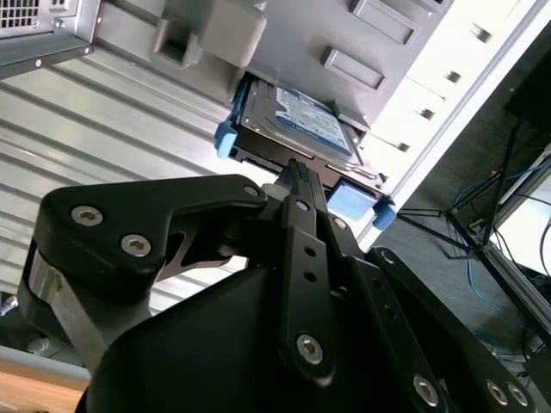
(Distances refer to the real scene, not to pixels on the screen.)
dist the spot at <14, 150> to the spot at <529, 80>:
135.6 cm
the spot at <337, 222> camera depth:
12.9 cm
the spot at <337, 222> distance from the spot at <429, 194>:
133.8 cm
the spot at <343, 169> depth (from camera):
20.4 cm
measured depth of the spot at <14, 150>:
35.8 cm
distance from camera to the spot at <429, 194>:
133.3 cm
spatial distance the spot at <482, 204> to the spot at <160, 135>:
130.4 cm
